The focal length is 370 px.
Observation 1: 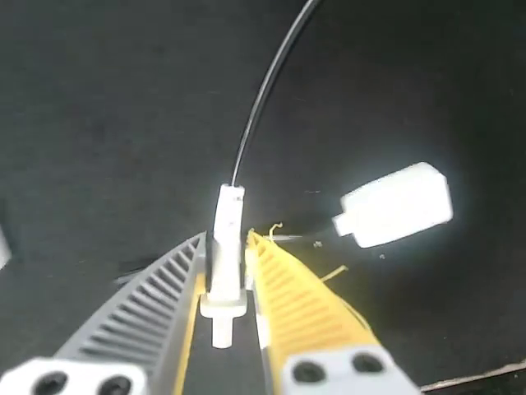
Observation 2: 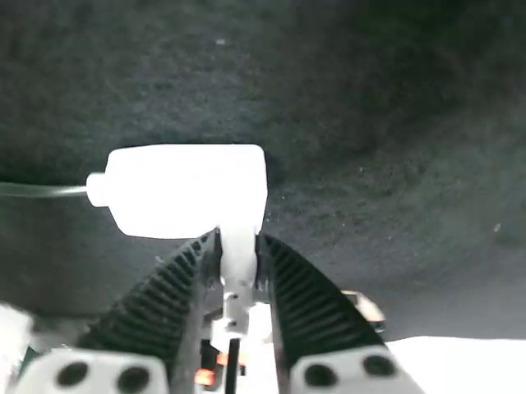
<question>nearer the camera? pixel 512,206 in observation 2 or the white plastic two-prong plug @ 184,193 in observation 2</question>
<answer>I'd say the white plastic two-prong plug @ 184,193 in observation 2.</answer>
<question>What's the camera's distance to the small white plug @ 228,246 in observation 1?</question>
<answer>Maybe 13.5 cm.</answer>
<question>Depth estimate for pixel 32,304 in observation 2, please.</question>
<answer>Depth: 22.0 cm.</answer>
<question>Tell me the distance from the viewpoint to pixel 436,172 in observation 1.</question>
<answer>It's 19.9 cm away.</answer>
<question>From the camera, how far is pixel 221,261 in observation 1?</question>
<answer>Pixel 221,261 in observation 1 sits about 13.4 cm away.</answer>
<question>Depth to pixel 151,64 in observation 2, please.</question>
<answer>Around 9.2 cm.</answer>
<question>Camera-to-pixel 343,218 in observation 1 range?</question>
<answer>Estimated at 21.5 cm.</answer>
